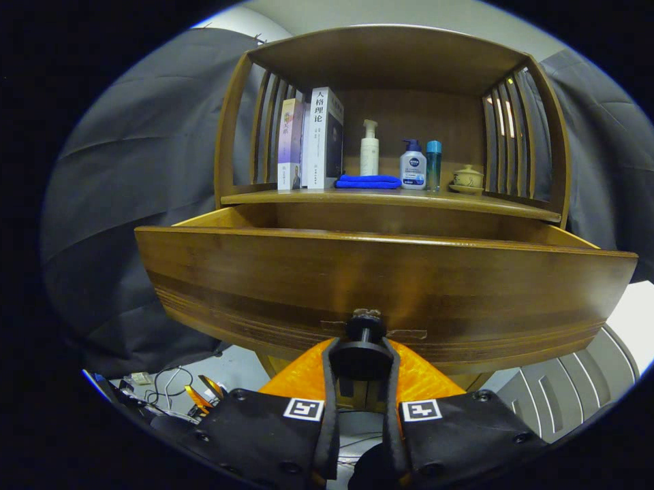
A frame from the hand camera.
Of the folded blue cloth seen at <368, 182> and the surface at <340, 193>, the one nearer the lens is the surface at <340, 193>.
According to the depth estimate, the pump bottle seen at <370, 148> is 18.5 in from the camera.
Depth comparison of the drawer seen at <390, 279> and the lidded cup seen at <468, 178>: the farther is the lidded cup.
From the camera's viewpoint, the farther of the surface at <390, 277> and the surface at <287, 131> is the surface at <287, 131>.
